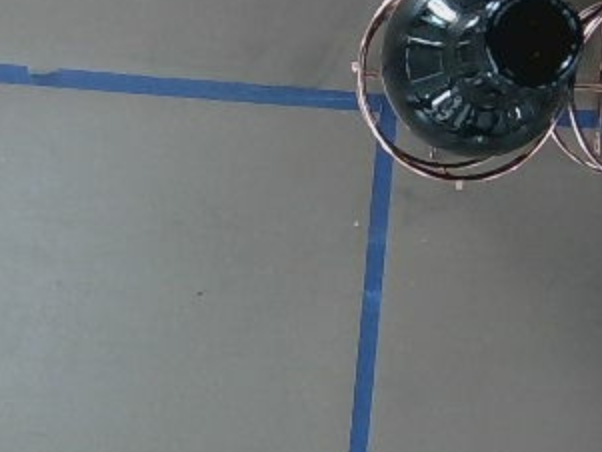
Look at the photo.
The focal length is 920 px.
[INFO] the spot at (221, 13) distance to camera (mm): 483
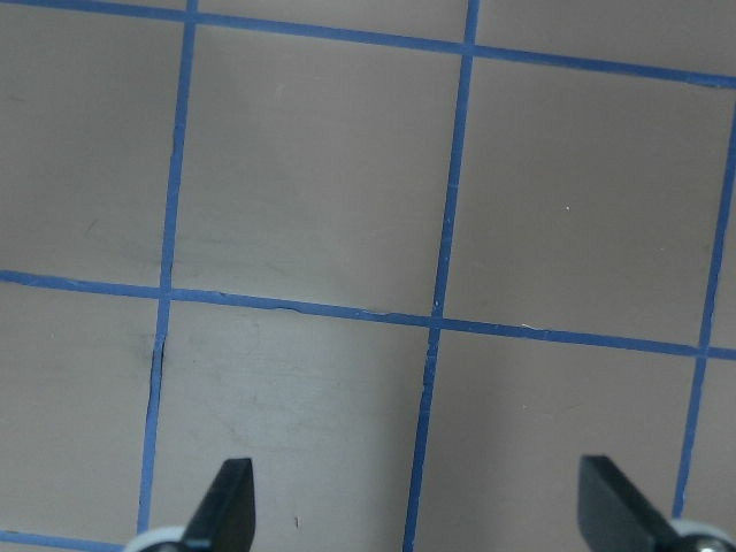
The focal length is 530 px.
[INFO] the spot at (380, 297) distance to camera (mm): 472
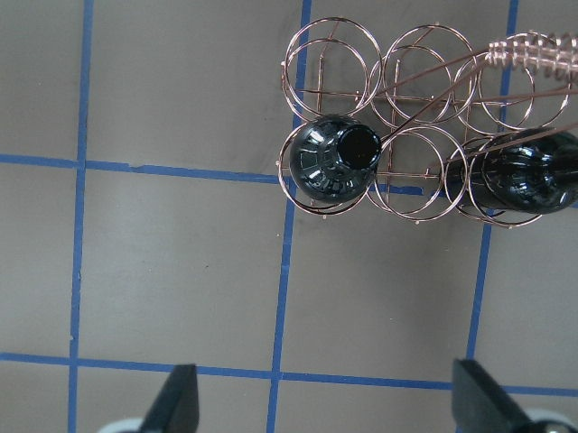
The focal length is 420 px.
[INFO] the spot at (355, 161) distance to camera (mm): 235
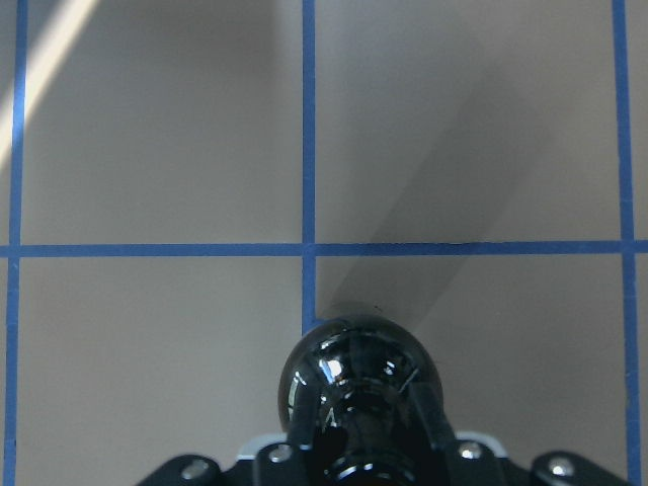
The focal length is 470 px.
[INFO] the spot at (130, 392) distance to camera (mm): 365
